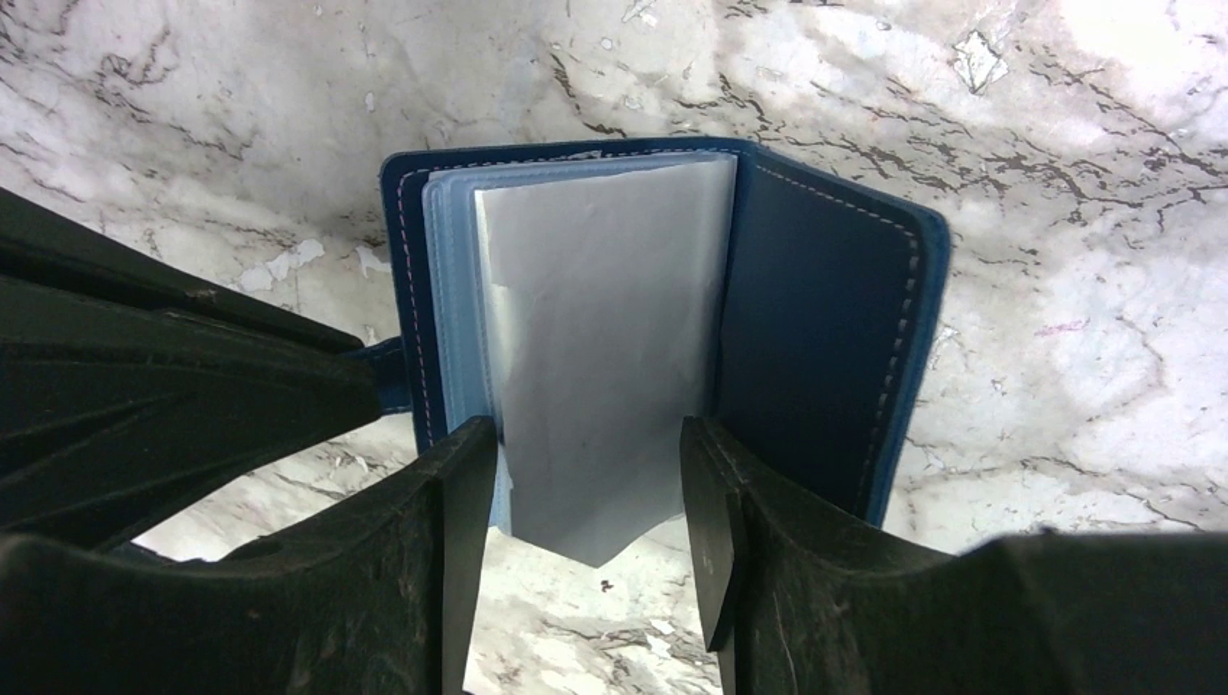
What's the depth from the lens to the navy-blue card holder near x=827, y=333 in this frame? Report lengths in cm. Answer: Around 11.3 cm
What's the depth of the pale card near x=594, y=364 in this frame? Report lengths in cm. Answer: Around 14.0 cm
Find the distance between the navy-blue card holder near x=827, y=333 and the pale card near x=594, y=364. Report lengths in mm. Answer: Around 51 mm
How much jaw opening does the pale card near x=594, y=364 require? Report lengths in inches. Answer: Around 2.0 in
